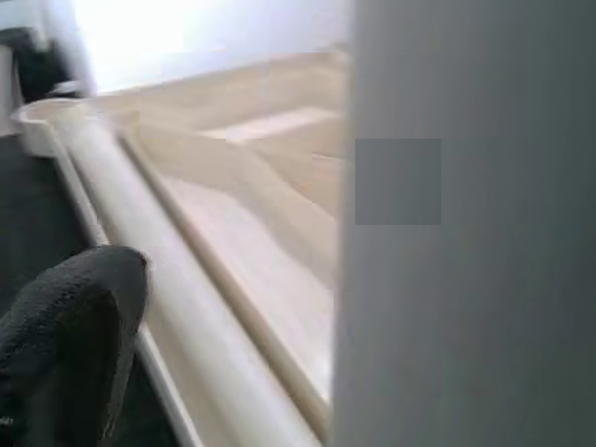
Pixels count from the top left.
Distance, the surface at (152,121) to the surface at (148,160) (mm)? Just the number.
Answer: 56
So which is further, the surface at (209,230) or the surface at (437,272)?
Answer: surface at (209,230)
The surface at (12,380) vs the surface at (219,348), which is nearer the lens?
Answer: surface at (12,380)
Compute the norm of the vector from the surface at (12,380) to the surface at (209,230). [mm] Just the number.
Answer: 234
